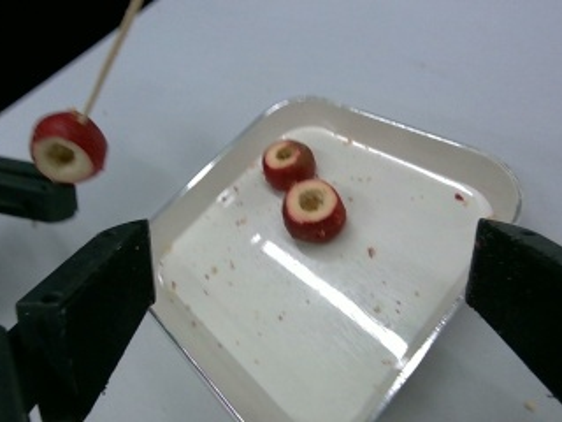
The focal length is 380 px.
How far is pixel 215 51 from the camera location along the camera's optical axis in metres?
0.348

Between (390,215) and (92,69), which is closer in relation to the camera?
(390,215)

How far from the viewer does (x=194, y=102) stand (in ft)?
1.012

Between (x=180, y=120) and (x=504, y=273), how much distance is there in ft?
0.874

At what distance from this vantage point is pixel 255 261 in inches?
7.66

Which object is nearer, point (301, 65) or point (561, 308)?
point (561, 308)

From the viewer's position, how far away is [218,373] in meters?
0.166

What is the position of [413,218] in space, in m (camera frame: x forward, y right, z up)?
(0.179, 0.062, -0.004)

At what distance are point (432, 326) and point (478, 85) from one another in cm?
14.9

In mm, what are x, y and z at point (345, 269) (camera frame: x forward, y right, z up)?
(175, 29, -27)

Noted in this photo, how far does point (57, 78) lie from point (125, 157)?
0.239 metres

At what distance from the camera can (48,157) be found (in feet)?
0.538

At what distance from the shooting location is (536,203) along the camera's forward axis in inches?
6.62

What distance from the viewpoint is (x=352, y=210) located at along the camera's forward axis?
193mm

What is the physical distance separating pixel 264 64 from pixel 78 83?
23.6 cm

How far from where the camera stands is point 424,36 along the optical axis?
261mm

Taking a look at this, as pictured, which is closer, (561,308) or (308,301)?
(561,308)

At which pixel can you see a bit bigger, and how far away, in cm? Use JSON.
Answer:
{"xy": [311, 210], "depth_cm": 18.0}
